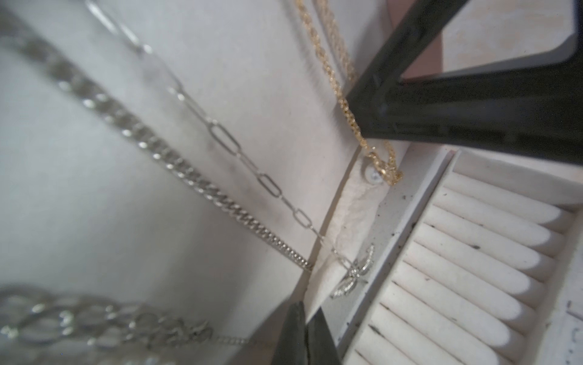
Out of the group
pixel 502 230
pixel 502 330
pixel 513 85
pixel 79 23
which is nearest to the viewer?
pixel 79 23

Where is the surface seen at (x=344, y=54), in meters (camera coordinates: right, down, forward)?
(0.019, -0.052, 0.082)

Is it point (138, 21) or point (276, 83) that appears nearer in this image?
point (138, 21)

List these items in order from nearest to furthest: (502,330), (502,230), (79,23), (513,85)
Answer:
(79,23)
(513,85)
(502,330)
(502,230)

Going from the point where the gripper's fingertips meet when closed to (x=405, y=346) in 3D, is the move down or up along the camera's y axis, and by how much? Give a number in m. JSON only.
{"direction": "down", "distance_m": 0.053}

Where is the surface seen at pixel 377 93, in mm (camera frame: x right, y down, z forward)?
(30, -35, 76)

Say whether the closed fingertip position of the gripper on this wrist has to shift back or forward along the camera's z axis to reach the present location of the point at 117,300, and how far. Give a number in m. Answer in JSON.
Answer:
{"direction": "back", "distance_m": 0.036}

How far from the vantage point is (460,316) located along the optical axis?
14.4cm

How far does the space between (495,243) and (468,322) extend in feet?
0.201

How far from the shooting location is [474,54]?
0.247 m

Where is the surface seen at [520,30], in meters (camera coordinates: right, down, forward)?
(0.265, -0.182, 0.244)

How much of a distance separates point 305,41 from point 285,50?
0.011 metres

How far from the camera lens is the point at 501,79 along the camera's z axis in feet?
0.212

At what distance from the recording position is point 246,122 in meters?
0.063

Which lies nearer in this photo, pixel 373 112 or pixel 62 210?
pixel 62 210

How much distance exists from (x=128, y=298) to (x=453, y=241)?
0.207 meters

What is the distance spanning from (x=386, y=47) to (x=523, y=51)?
0.295m

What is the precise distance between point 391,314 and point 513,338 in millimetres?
75

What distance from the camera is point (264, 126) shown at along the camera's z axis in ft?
0.224

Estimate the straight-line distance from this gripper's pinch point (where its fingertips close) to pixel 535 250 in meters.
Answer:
0.183

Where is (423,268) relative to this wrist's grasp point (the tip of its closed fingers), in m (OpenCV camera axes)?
(0.100, 0.006, 0.068)

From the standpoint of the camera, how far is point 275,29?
6.1cm

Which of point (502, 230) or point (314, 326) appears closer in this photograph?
point (314, 326)

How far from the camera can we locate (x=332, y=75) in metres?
0.080

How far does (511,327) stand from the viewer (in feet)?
0.451

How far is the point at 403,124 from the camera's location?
81 mm

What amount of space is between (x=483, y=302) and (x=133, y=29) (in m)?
0.221
